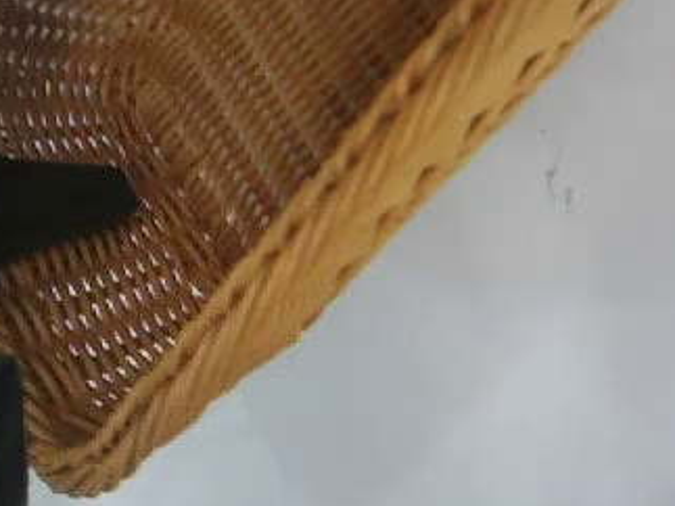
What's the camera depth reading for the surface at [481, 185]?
34 cm
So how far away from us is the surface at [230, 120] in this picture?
41 cm
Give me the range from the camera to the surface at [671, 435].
31 cm
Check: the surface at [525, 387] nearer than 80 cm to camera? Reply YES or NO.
YES
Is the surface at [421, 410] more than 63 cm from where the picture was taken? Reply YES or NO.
NO
